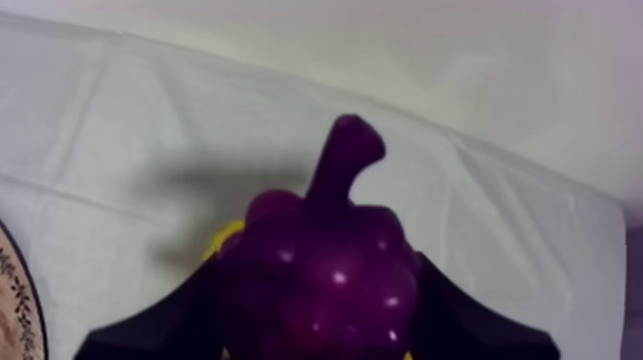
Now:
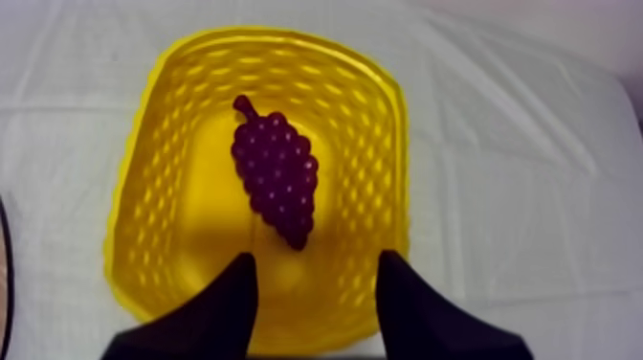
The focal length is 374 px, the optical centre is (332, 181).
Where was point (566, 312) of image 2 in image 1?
out of view
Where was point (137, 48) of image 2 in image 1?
[173, 149]
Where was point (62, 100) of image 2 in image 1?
[95, 193]
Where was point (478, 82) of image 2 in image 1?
[490, 222]
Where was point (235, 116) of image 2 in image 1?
hidden
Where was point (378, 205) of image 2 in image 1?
out of view
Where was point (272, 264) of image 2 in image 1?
out of view
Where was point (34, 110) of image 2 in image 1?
[66, 196]
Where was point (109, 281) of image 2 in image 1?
out of view
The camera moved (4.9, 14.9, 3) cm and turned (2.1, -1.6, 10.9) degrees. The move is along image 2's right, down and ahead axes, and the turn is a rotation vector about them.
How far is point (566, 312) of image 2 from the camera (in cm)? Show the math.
Match in image 1: out of view, so can't triangulate
Depth by eye ≈ 35.1 cm
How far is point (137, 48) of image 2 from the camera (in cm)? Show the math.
Match in image 1: (173, 149)
Lens distortion: too large to triangulate
Depth by eye ≈ 33.1 cm
